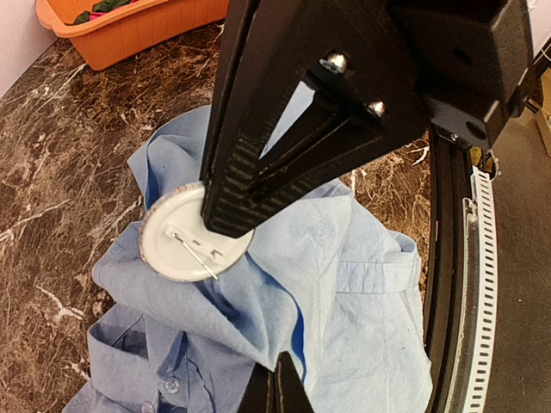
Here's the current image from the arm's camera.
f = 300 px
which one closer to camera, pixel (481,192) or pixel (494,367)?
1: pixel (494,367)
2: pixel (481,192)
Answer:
1: pixel (494,367)
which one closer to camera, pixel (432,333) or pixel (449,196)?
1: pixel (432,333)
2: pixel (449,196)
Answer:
1: pixel (432,333)
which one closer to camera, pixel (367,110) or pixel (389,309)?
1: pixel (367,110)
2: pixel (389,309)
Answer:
1: pixel (367,110)
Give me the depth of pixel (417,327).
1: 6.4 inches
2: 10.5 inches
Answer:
2: 10.5 inches
